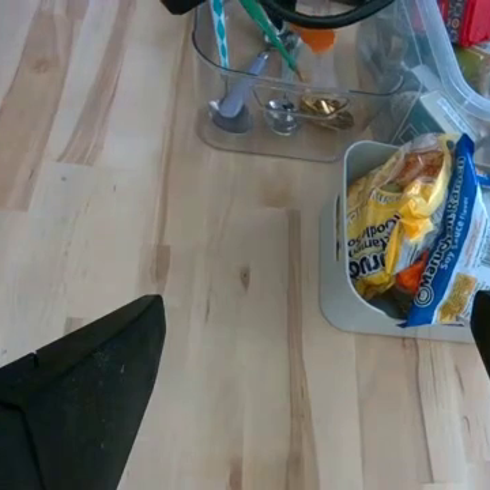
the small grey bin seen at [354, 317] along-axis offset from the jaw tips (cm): 19.5
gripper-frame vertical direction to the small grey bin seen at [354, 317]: down
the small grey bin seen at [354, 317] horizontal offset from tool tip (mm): right: 39
